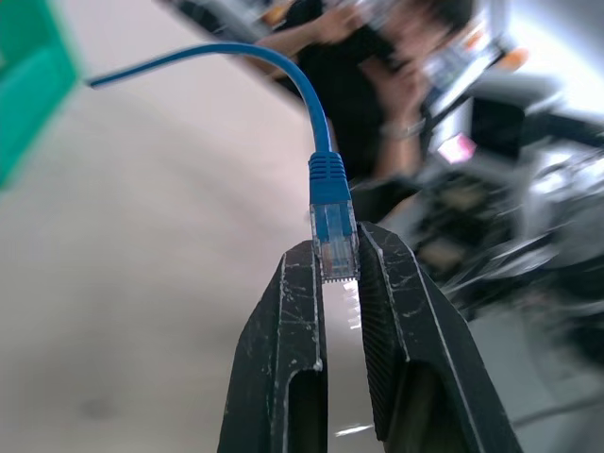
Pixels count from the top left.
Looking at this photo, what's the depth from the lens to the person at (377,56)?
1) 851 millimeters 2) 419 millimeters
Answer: 1
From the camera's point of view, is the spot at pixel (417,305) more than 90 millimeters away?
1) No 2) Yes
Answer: 1
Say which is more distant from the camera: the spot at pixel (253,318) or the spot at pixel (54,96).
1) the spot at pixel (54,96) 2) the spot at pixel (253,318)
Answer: 1
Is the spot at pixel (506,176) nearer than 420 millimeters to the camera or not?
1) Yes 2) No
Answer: 1
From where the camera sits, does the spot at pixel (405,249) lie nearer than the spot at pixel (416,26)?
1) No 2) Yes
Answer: 2
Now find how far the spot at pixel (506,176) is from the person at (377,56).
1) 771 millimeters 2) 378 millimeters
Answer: 1
